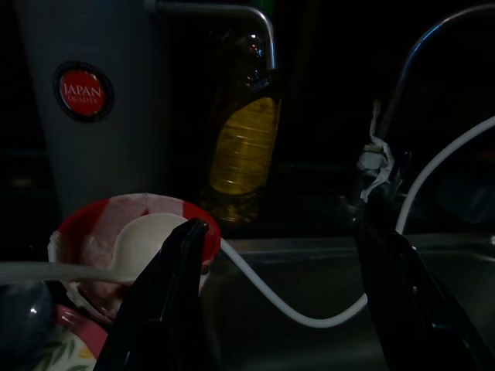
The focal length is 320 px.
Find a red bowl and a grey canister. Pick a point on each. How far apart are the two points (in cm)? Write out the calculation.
Red bowl: pixel (97, 238), depth ~ 28.1 cm
Grey canister: pixel (93, 100), depth ~ 26.8 cm
Difference across the image ~ 12.1 cm
Depth difference = 28.1 - 26.8 = 1.3 cm
Total distance = sqrt(difference across the image**2 + depth difference**2) = sqrt(12.1**2 + 1.3**2) = 12.2 cm
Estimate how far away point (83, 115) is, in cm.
27.4
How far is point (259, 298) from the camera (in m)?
0.41
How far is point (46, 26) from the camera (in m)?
0.24
